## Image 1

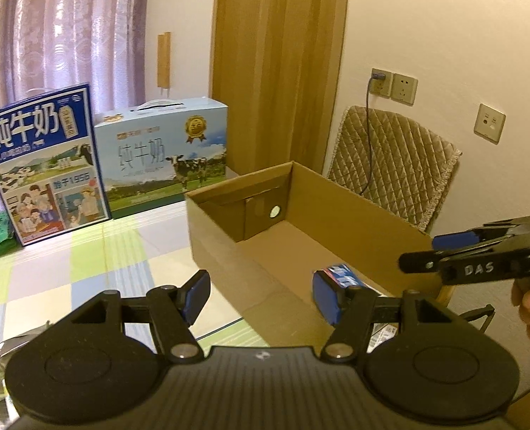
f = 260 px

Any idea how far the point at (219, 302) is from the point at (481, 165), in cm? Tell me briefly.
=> 76.5cm
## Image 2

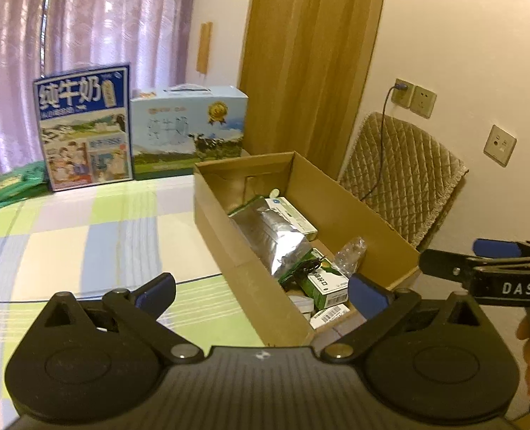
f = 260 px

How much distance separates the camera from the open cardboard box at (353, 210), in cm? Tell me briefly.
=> Maybe 41.9cm.
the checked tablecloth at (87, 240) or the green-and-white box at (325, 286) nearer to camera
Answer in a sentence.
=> The green-and-white box is nearer.
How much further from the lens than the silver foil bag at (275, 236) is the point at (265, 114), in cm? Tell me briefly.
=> Around 35.2cm, I think.
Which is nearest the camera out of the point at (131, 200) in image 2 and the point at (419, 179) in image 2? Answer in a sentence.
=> The point at (131, 200) in image 2 sits closer.
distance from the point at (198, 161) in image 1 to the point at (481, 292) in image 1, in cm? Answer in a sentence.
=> My estimate is 97.8cm.
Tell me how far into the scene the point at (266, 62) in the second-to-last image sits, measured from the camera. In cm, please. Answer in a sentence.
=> It's about 67.4cm away.
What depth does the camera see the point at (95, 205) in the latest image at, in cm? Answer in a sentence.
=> It's about 48.5cm away.
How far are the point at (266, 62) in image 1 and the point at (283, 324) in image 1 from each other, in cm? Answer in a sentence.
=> My estimate is 69.0cm.
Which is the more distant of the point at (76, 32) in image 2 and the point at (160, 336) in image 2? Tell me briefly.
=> the point at (76, 32) in image 2
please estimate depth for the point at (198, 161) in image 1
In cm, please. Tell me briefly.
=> About 55.6cm.
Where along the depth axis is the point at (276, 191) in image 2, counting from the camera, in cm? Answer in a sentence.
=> Its depth is about 55.9cm.
